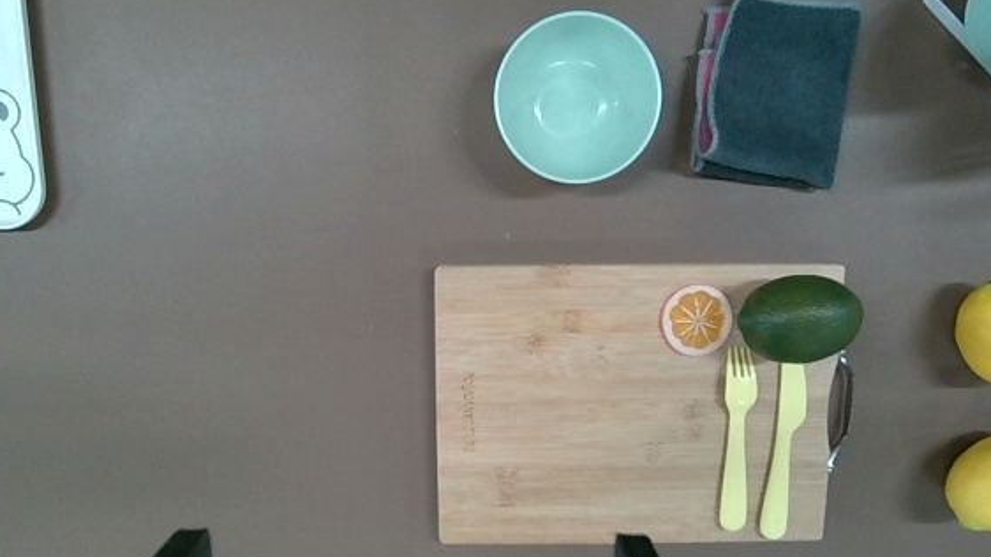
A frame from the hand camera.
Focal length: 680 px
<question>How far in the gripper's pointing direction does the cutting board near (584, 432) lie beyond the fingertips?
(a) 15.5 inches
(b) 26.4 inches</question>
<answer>a</answer>
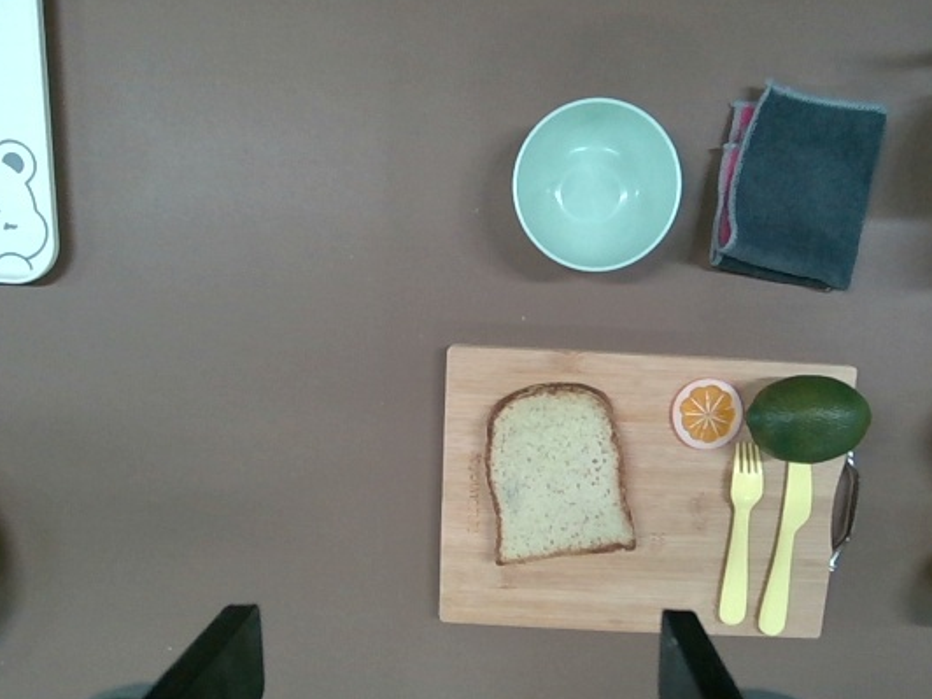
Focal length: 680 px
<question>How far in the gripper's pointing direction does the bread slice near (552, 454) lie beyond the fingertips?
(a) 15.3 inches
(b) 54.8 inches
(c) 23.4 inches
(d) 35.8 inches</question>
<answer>a</answer>
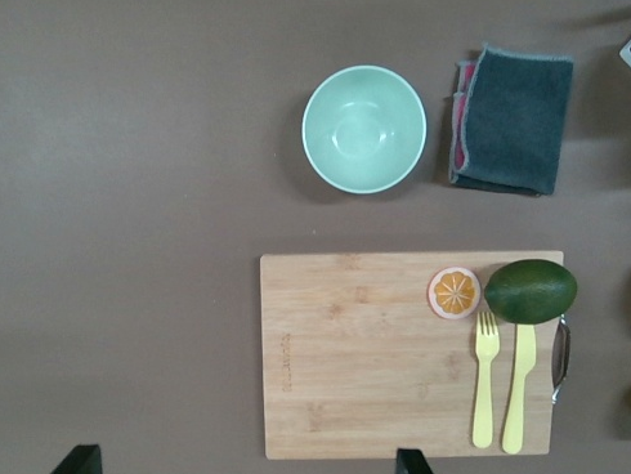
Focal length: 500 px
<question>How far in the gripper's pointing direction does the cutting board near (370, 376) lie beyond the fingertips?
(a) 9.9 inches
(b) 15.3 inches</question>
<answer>b</answer>
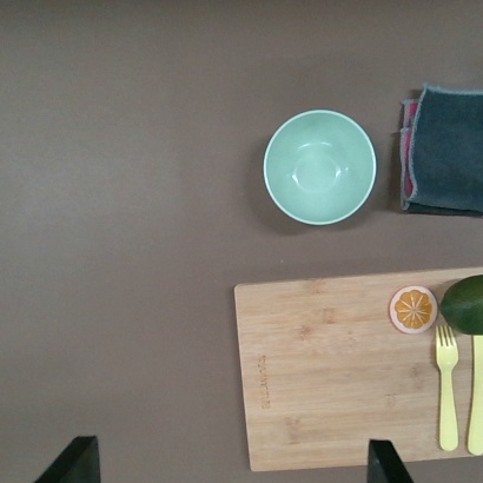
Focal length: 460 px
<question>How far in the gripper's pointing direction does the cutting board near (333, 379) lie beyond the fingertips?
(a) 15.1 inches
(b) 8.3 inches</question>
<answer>a</answer>
